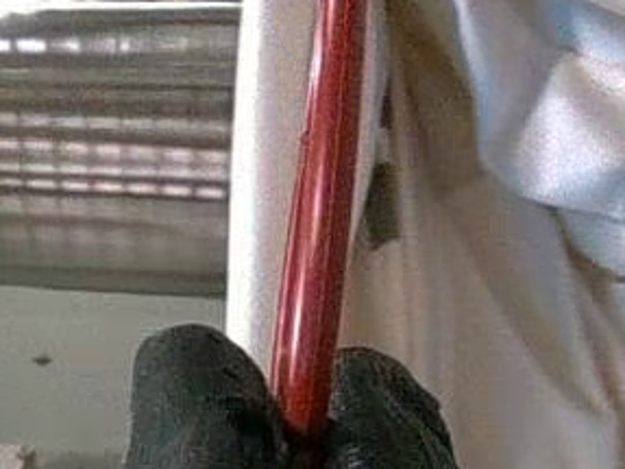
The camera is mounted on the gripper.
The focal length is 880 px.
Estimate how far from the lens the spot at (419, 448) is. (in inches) Approx. 2.9 in
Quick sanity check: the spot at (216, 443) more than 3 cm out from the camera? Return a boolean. True
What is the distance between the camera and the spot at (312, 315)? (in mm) Approx. 84 mm
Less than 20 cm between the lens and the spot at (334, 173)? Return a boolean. True
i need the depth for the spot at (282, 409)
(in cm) Approx. 8.0 cm
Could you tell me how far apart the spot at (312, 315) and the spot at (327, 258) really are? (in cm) Approx. 0.6 cm
